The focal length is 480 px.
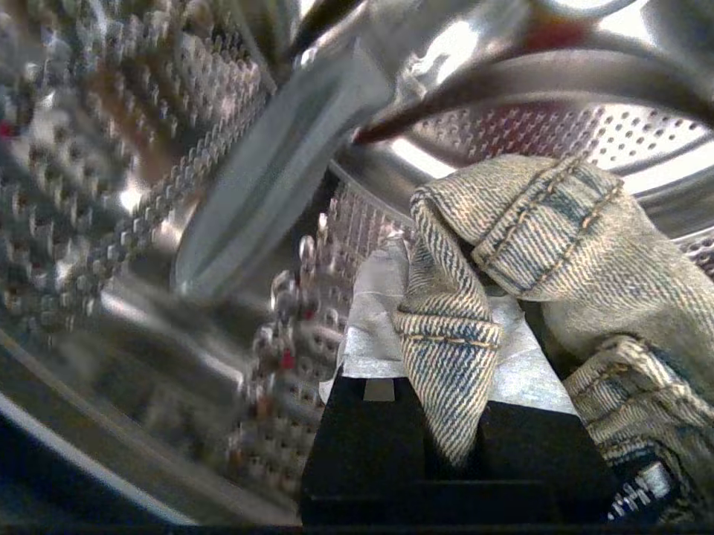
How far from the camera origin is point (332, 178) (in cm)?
48.2

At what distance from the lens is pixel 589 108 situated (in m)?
0.502

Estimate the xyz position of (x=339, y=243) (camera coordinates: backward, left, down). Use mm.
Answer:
(-441, 15, -22)

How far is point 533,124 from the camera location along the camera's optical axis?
52.2 centimetres

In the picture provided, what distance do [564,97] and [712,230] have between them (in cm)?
20.2

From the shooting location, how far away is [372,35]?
1.637 ft

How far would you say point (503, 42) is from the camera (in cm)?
48.5

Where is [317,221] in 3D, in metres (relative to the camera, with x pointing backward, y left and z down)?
(-0.440, 0.035, -0.042)

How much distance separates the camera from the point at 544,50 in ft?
1.583

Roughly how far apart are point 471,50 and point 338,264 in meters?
0.274

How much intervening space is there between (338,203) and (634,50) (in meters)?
0.327

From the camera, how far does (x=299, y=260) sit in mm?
397

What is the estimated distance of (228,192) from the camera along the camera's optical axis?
0.364 m

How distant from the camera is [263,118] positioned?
0.421m

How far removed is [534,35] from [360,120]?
0.195 m

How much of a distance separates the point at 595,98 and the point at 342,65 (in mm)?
271

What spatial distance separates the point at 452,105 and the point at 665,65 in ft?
0.701

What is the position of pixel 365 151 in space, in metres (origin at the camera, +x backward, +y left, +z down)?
(-0.533, -0.010, -0.129)
